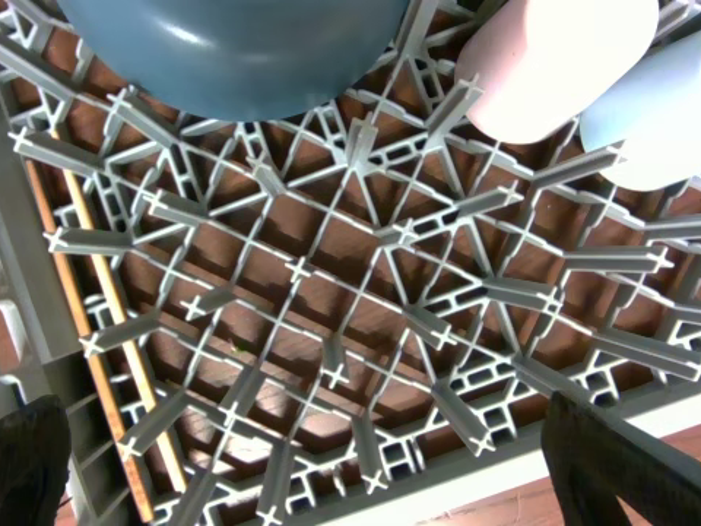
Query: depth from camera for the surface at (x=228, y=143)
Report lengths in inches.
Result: From where the picture was taken, the surface at (x=228, y=143) is about 11.4 in away.
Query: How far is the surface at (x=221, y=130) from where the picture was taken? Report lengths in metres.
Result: Measured from the camera, the surface at (x=221, y=130) is 0.302 m away.
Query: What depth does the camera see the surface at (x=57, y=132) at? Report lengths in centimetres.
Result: From the lens, the surface at (x=57, y=132) is about 29.1 cm away.
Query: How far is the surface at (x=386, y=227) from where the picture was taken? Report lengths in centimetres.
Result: The surface at (x=386, y=227) has a depth from the camera of 28.2 cm.
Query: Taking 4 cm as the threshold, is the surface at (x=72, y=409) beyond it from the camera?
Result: yes
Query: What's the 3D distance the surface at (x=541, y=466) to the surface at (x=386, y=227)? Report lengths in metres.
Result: Taking depth into account, the surface at (x=541, y=466) and the surface at (x=386, y=227) are 0.170 m apart.
